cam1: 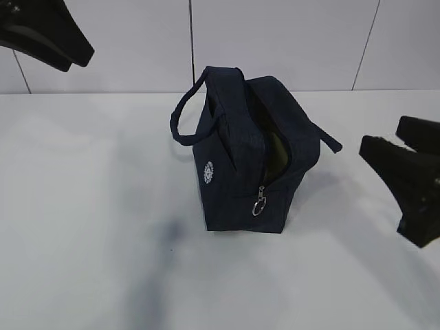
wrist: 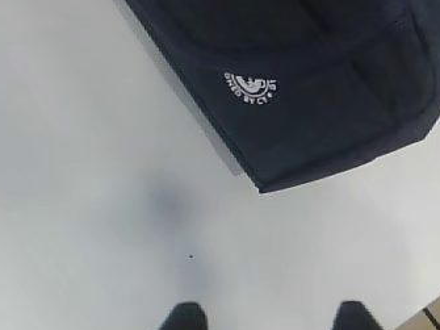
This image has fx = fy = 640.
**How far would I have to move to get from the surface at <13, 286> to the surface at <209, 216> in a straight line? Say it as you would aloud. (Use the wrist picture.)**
Thirteen centimetres

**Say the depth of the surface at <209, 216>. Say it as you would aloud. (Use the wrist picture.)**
Forty-four centimetres

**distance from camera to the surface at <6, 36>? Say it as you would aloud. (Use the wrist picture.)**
Forty centimetres

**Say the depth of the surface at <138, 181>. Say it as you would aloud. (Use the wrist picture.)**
Forty-two centimetres

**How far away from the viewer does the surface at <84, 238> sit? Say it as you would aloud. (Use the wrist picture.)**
Forty centimetres

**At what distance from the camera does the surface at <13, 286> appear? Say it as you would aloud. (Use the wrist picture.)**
Thirty-nine centimetres

